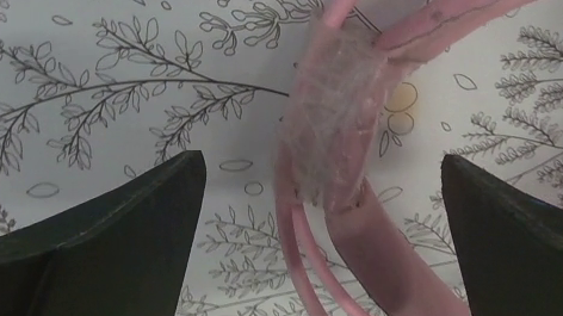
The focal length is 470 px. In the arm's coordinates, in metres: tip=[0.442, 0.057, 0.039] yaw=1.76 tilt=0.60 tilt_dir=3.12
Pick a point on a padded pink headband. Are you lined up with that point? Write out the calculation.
Padded pink headband: at (350, 69)
Spot straight below the gripper: (321, 163)
Error right in the picture ~ 0.005 m
Error up in the picture ~ 0.035 m
Picture right, in the arm's axes = (cos(yaw), sin(yaw)) = (cos(1.76), sin(1.76)) = (-0.188, 0.982)
Picture up, in the arm's axes = (-sin(yaw), cos(yaw)) = (-0.982, -0.188)
Move = error right * picture right + error up * picture up = 0.005 * (-0.188, 0.982) + 0.035 * (-0.982, -0.188) = (-0.035, -0.002) m
New position = tip + move = (0.442, 0.057) + (-0.035, -0.002) = (0.407, 0.055) m
Distance to move = sqrt((-0.035)**2 + (-0.002)**2) = 0.035 m
Lined up (within 0.02 m)? 0.035 >= 0.02, so no
